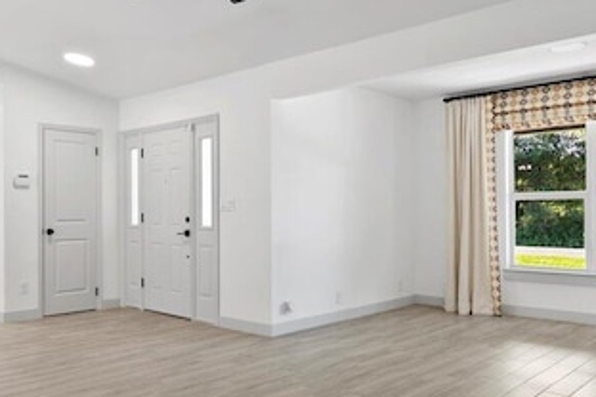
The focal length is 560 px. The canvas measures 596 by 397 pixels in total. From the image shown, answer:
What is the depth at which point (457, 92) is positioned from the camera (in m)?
6.90

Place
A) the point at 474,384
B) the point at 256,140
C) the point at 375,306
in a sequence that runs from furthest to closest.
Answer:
the point at 375,306 > the point at 256,140 > the point at 474,384

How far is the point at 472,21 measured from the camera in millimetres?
4094

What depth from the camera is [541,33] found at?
12.4 ft

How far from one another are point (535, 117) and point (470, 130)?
2.37ft

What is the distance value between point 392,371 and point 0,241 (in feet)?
15.4

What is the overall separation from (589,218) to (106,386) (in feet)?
17.1

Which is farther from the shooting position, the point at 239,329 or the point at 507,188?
the point at 507,188

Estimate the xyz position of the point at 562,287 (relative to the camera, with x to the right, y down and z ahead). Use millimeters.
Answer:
(2904, 987, 6243)

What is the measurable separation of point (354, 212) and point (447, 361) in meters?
2.38

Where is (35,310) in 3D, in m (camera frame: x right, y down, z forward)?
(-3.12, 1.33, 6.48)

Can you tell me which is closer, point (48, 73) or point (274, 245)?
point (274, 245)

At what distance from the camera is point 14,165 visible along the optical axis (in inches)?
252

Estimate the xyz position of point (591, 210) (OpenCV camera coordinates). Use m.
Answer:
(3.18, 0.14, 6.21)

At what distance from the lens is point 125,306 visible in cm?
726

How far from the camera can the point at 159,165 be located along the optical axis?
6.79 m

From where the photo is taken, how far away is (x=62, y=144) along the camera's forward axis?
6.86m

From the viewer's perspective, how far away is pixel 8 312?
6.24 meters

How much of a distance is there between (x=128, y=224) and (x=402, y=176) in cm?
361

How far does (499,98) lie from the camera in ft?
21.6

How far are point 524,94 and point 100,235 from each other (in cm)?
540

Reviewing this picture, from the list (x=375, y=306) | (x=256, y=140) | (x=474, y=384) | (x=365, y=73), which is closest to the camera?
(x=474, y=384)

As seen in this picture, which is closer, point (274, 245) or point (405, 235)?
point (274, 245)
